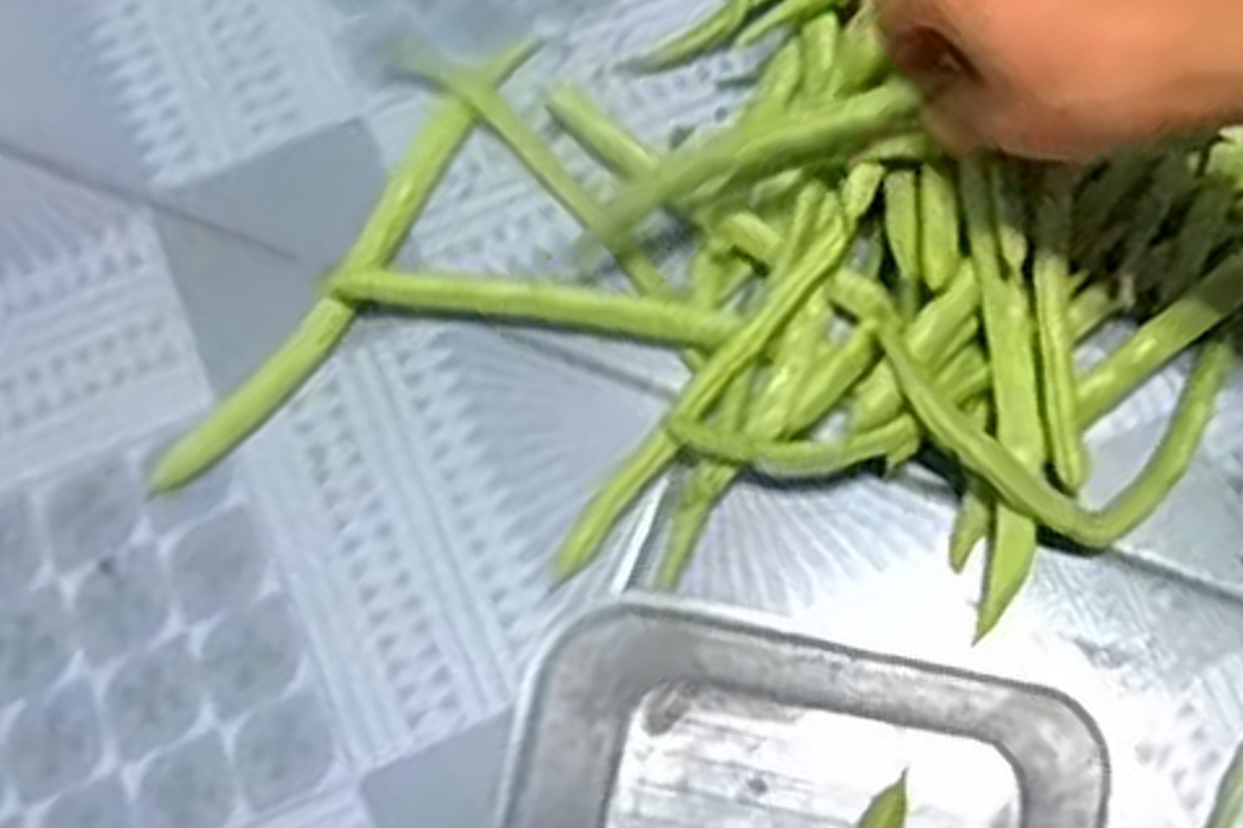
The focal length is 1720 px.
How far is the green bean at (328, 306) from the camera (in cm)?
58.0
